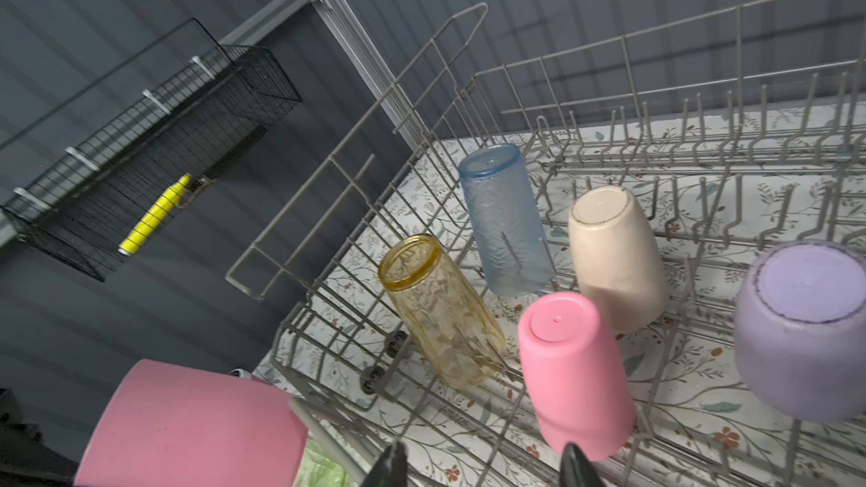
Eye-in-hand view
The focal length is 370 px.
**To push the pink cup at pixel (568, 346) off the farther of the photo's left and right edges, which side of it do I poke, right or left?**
right

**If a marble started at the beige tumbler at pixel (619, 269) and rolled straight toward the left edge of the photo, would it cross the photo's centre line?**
yes

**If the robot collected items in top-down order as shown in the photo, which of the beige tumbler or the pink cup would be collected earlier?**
the beige tumbler

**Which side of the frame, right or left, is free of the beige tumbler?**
left

